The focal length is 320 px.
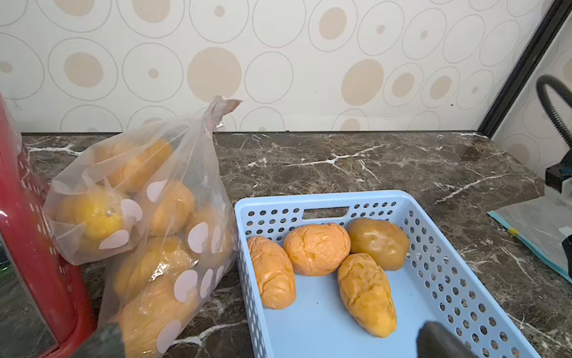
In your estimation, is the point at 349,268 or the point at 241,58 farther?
the point at 241,58

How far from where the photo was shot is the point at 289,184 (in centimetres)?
56.7

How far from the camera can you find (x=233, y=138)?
63.1 centimetres

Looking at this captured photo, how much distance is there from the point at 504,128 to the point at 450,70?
257mm

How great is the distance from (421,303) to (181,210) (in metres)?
0.332

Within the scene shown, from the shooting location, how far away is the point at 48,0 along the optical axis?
45.1 centimetres

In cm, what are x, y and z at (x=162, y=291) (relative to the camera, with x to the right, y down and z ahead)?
(-10.1, 8.5, 26.7)

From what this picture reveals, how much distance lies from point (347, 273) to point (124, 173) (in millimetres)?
270

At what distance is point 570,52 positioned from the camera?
0.760 meters

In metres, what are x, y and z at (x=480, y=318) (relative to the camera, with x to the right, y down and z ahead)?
(0.208, 0.139, 0.372)

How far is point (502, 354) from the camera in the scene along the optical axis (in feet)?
1.157

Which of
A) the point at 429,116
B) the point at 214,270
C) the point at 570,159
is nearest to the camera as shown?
the point at 214,270

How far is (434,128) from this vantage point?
0.893 m

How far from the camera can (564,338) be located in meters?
0.455

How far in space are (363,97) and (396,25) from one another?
0.508 ft

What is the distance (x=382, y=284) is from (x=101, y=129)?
541 millimetres

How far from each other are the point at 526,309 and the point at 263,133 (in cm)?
49.5

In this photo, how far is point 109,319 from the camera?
0.900 feet

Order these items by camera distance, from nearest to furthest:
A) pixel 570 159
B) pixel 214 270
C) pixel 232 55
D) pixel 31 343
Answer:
pixel 31 343 → pixel 214 270 → pixel 570 159 → pixel 232 55

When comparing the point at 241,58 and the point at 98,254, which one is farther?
the point at 241,58

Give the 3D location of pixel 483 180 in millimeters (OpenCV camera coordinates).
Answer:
(409, 0, 704)

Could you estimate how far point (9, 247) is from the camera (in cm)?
20.6
